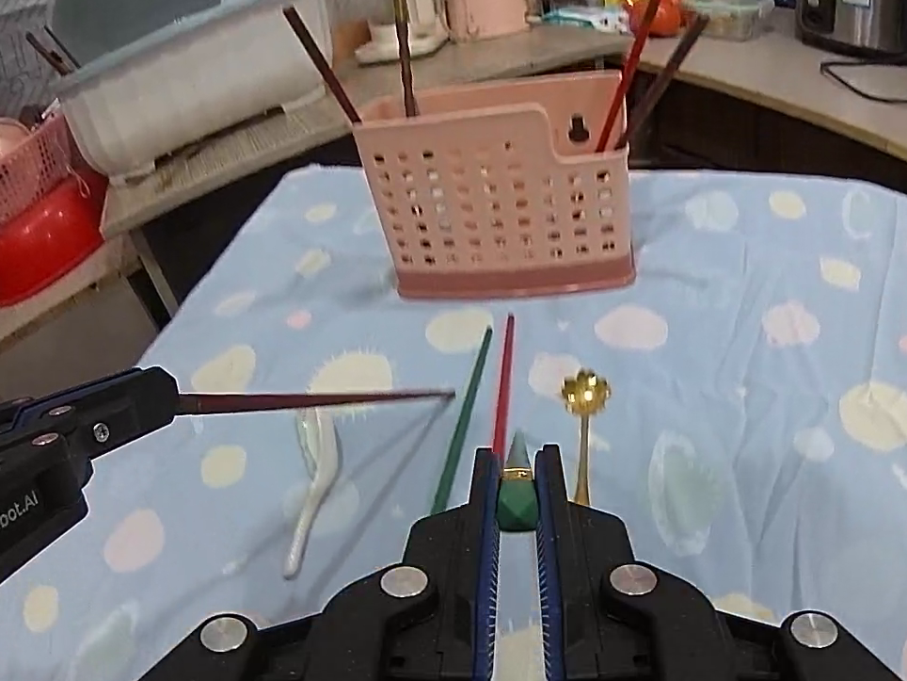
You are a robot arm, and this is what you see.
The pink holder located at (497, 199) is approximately 0.18 meters in width.
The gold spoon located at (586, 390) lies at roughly 0.34 meters from the camera.
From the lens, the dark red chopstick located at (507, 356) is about 0.38 meters away.
